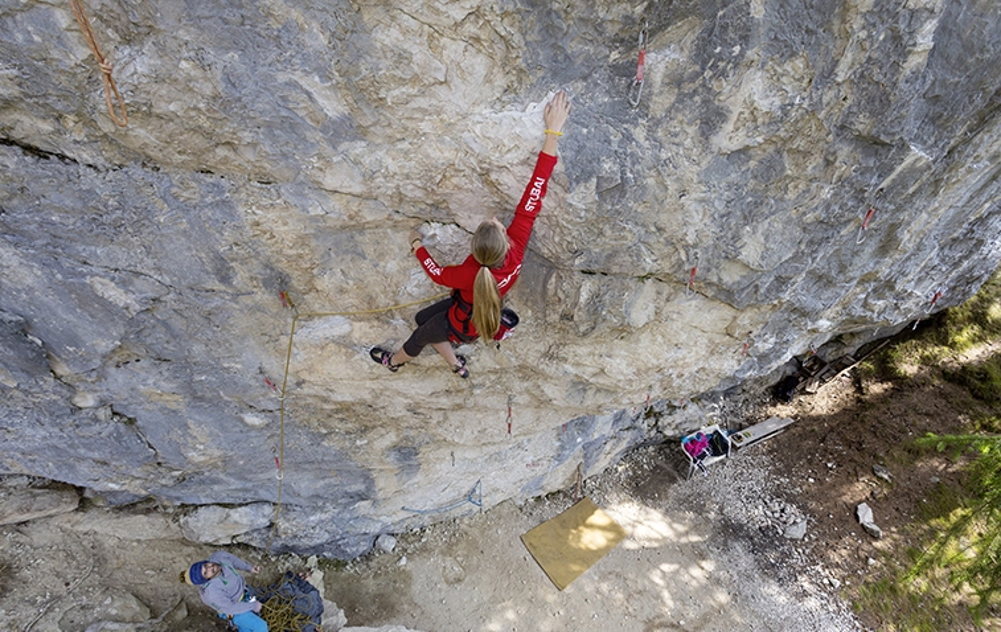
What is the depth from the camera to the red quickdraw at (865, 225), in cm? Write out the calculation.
Edges: (873, 205), (857, 243)
Actual size across the view ~ 29.2 cm
Size in the image = sqrt((873 - 857)**2 + (243 - 205)**2) = 41 px
Focal length ~ 480 px
Depth = focal length * actual size / size in the image = 480 * 29.2 / 41 = 341.9 cm
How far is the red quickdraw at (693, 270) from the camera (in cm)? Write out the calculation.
Edges: (698, 250), (687, 295)
Actual size across the view ~ 32.6 cm
Size in the image = sqrt((698 - 687)**2 + (295 - 250)**2) = 46 px
Depth = focal length * actual size / size in the image = 480 * 32.6 / 46 = 340.2 cm
